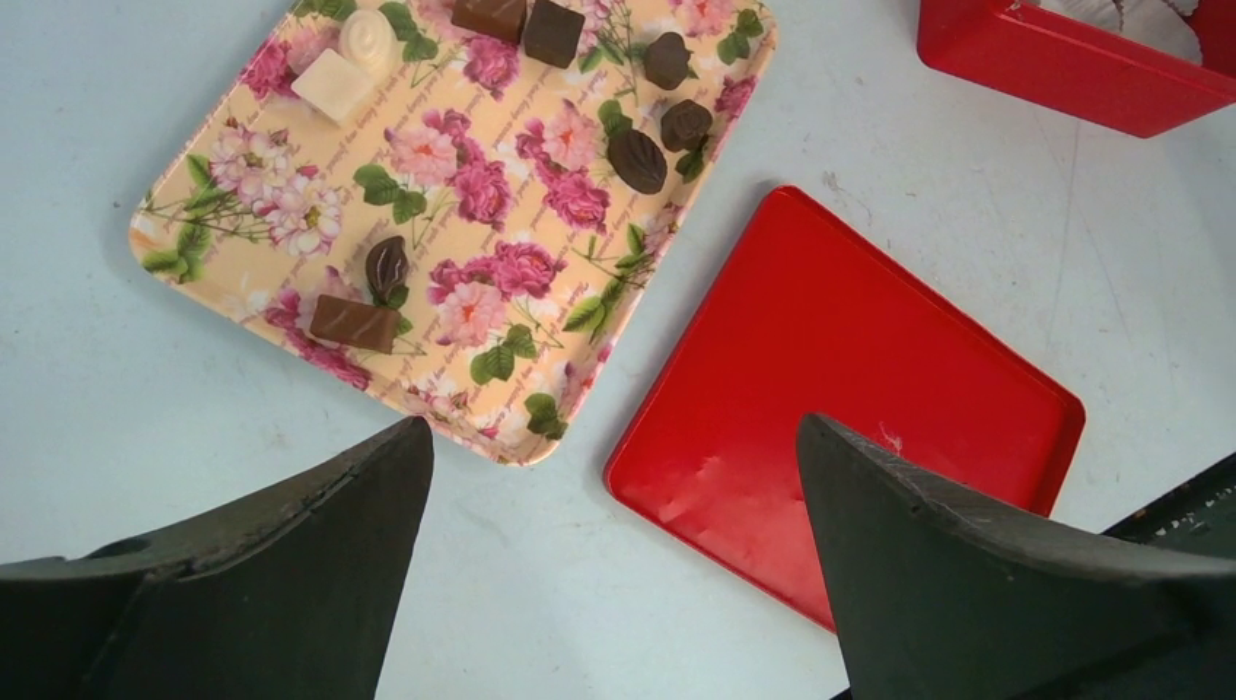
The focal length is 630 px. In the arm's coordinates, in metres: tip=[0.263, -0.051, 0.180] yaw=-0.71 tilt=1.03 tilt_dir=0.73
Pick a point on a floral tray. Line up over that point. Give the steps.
Floral tray: pixel (163, 234)
Spot straight below the gripper: (544, 430)
Gap right in the image ≈ -0.174 m
Gap up in the image ≈ 0.088 m
Image right, in the arm's axes = (cos(yaw), sin(yaw)) = (cos(-0.71), sin(-0.71)) = (0.758, -0.652)
Image up, in the arm's axes = (-sin(yaw), cos(yaw)) = (0.652, 0.758)
Move = gap right · image right + gap up · image up = -0.174 · (0.758, -0.652) + 0.088 · (0.652, 0.758) = (-0.075, 0.180) m
New position = tip + move = (0.263, -0.051) + (-0.075, 0.180) = (0.188, 0.129) m
Length of the move = √((-0.075)² + 0.180²) = 0.195 m
Lined up to begin with (within 0.02 m)? 0.195 ≥ 0.02, so no
